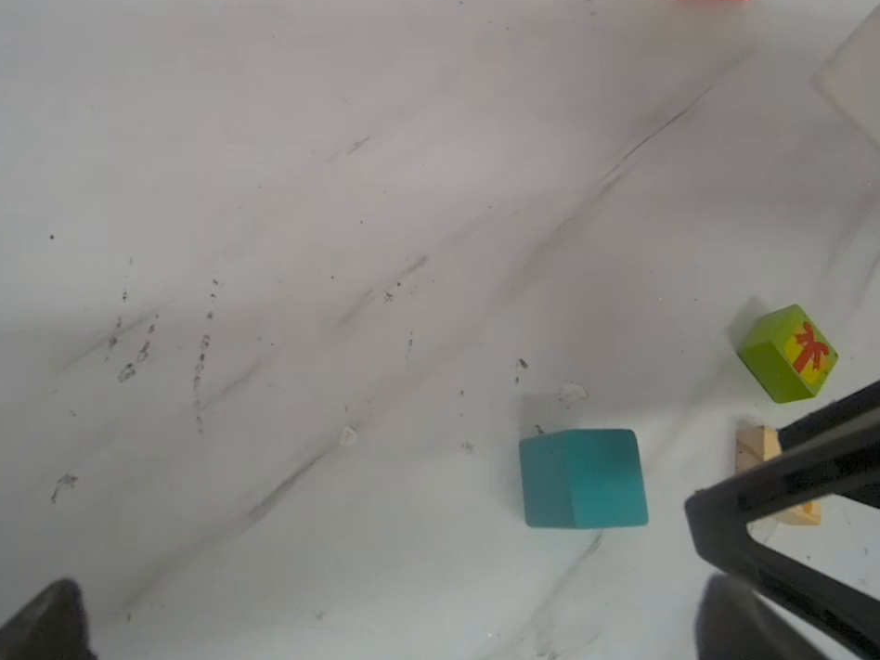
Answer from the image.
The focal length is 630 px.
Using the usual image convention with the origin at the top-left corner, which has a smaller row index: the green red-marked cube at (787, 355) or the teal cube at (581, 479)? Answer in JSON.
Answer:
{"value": "the green red-marked cube"}
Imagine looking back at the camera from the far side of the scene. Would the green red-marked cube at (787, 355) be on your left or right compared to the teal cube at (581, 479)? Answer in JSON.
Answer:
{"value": "left"}
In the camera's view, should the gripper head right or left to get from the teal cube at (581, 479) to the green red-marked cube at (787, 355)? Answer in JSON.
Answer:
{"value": "right"}
